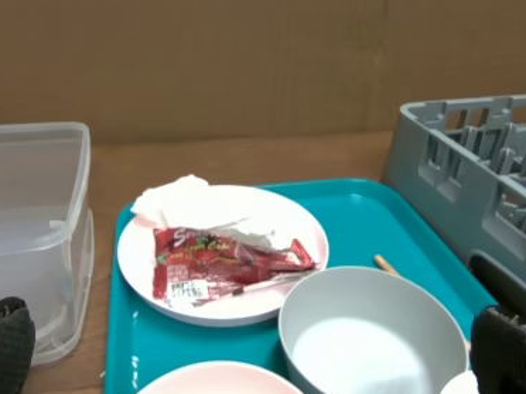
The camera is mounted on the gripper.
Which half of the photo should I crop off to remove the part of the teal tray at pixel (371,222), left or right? right
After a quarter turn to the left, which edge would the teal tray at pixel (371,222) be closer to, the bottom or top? top
